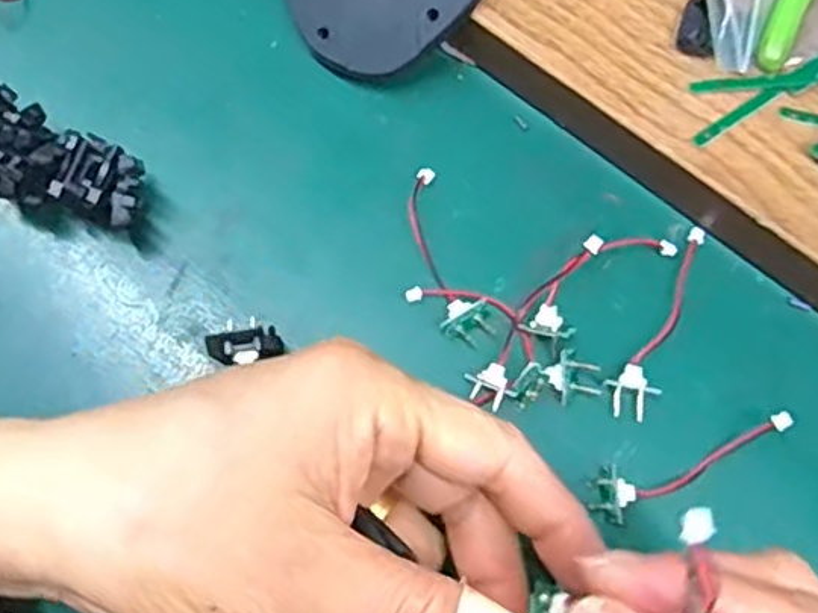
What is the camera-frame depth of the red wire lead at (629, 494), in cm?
26.3
